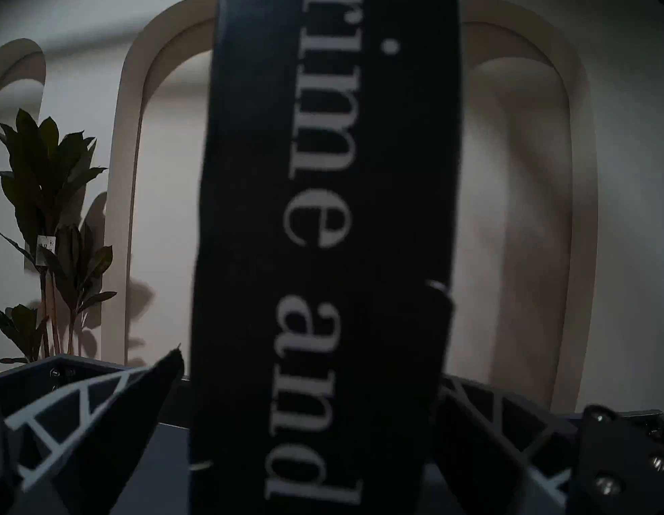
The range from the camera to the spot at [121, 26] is 4.3 feet.
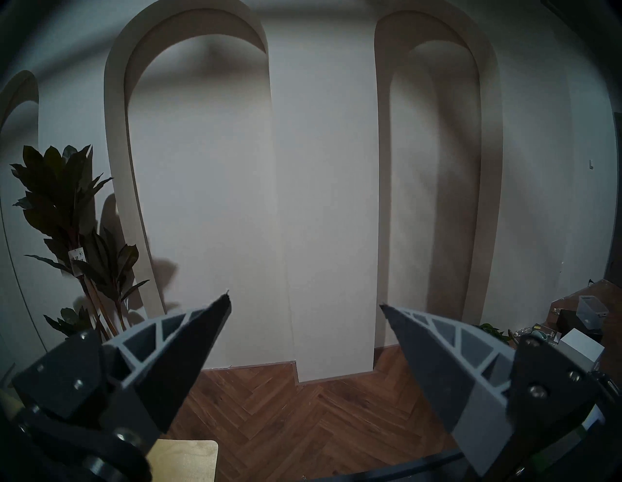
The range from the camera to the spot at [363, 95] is 3.4 feet.
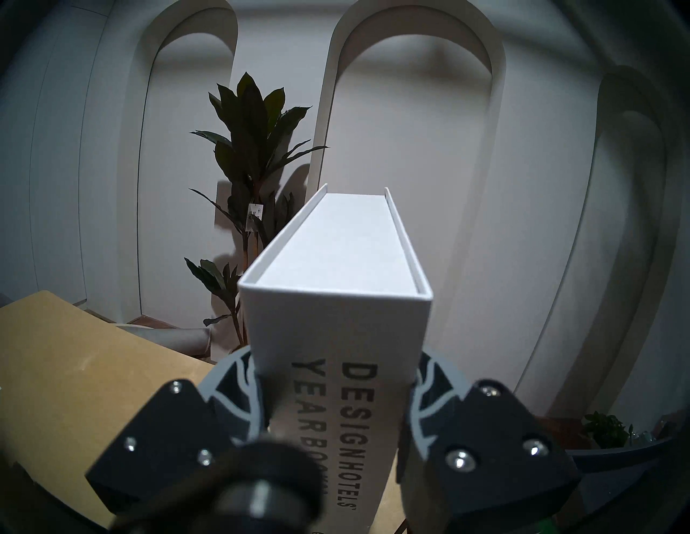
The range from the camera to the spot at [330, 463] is 0.3 feet.
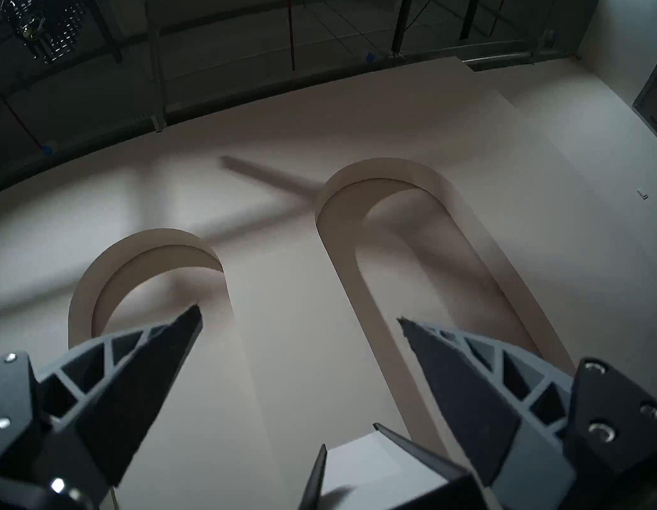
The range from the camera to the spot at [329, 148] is 5.8 feet.
